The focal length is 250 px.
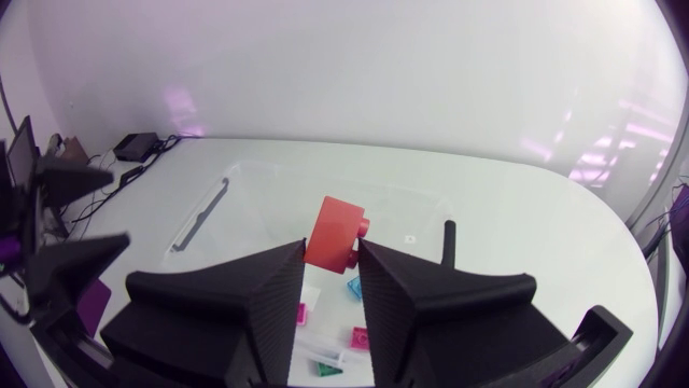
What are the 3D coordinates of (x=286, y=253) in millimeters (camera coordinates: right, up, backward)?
(-17, -26, -85)

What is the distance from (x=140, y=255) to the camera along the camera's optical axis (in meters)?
0.405

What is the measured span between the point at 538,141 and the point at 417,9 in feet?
1.510

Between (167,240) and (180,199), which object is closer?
(167,240)

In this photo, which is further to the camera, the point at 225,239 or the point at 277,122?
the point at 277,122

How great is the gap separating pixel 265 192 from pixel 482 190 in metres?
0.447

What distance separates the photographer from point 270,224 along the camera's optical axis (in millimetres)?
367

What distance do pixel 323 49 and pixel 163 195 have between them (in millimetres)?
551

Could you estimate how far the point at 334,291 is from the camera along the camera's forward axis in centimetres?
35.1

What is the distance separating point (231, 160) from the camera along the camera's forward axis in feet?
2.047

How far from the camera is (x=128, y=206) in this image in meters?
0.524

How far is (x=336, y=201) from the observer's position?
0.379ft

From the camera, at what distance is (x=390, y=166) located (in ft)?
1.809

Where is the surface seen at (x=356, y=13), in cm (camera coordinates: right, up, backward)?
(4.5, 33.7, -40.8)

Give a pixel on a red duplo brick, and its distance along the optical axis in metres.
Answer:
(335, 231), 0.111 metres

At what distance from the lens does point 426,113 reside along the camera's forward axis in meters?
0.530

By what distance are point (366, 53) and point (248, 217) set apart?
1.304 ft

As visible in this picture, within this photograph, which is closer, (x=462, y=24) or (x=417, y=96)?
(x=462, y=24)
